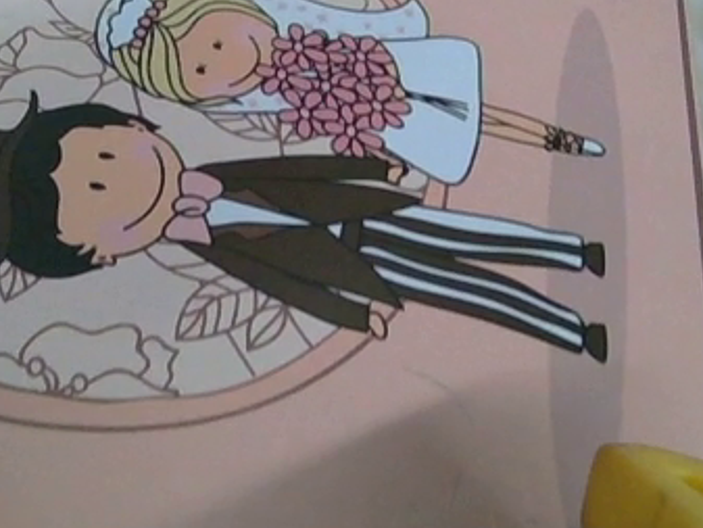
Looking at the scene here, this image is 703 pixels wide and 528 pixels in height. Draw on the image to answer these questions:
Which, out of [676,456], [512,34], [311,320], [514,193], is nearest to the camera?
[676,456]

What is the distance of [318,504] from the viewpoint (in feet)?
0.345

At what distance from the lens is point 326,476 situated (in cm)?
10.7

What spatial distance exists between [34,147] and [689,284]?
0.347ft

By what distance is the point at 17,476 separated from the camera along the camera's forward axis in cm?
9.8

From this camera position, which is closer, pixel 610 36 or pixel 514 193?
pixel 514 193

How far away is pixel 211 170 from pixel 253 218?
0.036ft

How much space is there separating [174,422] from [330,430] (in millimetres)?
20

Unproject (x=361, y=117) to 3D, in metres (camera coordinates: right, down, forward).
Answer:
(0.002, -0.025, 0.142)

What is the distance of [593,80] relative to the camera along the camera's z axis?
0.158 metres

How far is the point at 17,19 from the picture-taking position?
0.136m

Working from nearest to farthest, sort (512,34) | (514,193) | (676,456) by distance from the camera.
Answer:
1. (676,456)
2. (514,193)
3. (512,34)

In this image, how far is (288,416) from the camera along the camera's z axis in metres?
0.110

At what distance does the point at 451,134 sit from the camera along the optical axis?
0.472ft

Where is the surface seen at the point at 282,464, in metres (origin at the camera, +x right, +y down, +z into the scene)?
(-0.009, 0.025, 0.107)

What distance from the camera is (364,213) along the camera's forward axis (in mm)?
131

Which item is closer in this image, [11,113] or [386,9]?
[11,113]

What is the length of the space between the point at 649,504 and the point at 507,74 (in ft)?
0.294

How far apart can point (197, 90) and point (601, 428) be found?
81 millimetres

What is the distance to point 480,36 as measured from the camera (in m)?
0.158

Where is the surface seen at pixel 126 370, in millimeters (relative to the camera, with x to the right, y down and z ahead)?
(-30, 14, 108)

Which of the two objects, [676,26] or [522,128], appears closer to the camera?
[522,128]

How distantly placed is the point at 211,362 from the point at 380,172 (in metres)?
0.044
